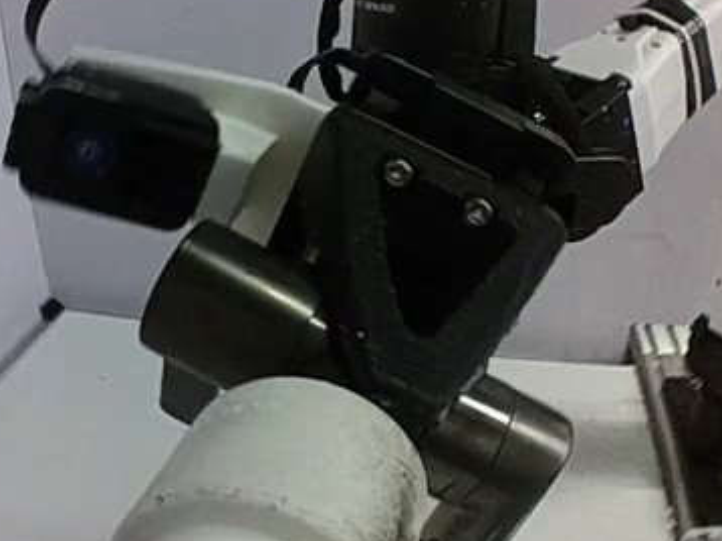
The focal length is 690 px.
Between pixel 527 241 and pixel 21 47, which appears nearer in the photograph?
pixel 527 241

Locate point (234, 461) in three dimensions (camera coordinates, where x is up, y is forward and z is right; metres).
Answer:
(-0.024, 0.082, -0.015)

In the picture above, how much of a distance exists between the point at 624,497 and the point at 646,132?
1.292ft

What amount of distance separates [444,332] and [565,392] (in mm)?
622

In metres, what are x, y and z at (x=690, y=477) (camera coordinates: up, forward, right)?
(-0.188, 0.561, 0.303)

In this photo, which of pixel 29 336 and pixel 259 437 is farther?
pixel 29 336

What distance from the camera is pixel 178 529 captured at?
0.075 metres

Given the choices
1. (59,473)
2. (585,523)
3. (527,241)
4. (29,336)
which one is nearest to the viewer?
(527,241)

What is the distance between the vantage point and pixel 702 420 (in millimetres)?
570

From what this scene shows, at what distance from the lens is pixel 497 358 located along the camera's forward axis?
0.760 m

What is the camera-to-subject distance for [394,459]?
0.312 ft

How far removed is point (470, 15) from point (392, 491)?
0.184m

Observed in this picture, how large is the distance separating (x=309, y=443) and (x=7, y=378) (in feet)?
2.421

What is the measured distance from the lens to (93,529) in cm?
52.8

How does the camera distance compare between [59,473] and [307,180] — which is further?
[59,473]

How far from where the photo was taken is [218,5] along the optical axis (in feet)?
2.152

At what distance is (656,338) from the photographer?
0.740 metres

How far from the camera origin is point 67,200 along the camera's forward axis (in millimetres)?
167

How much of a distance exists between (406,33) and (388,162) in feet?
0.316

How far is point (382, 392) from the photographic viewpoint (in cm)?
11.2

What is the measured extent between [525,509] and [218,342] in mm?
69

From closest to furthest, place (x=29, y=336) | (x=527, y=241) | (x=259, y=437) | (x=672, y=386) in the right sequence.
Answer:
(x=259, y=437)
(x=527, y=241)
(x=672, y=386)
(x=29, y=336)

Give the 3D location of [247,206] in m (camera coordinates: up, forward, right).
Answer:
(0.017, 0.186, -0.031)
